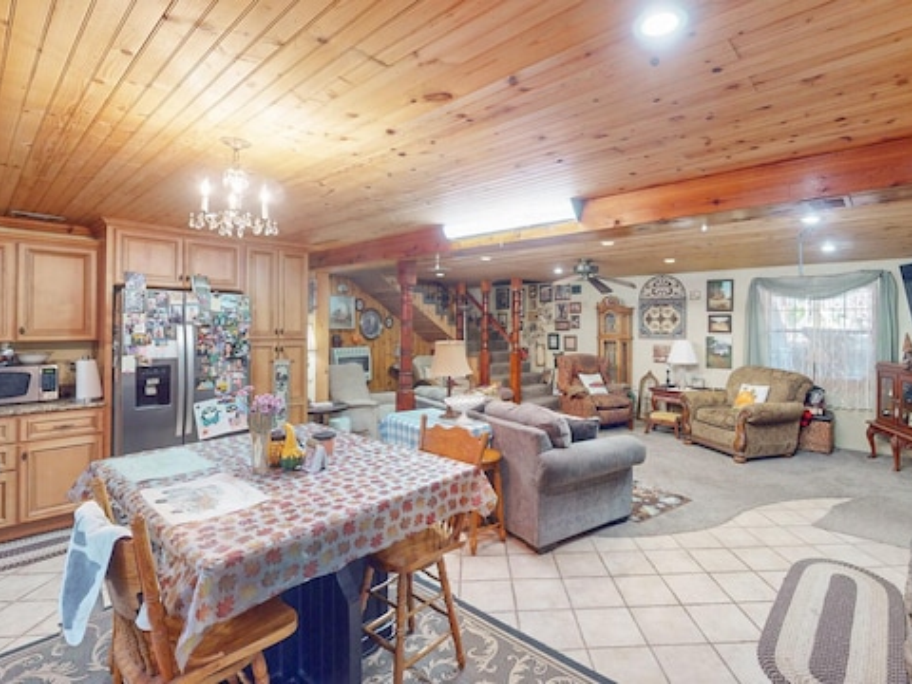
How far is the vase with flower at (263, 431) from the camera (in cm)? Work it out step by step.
Opposite edges: (266, 392), (263, 471)
Actual size ≈ 33.6 cm
Size in pixels = √((266 − 263)² + (471 − 392)²) = 79 px
Focal length ≈ 500 px
Distance = focal length × actual size / size in pixels = 500 × 33.6 / 79 = 212.7 cm
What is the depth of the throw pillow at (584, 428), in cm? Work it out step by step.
Opposite edges: (565, 421), (599, 421)
Actual size ≈ 24.8 cm
Size in pixels = 599 − 565 = 34 px
Distance = focal length × actual size / size in pixels = 500 × 24.8 / 34 = 364.7 cm
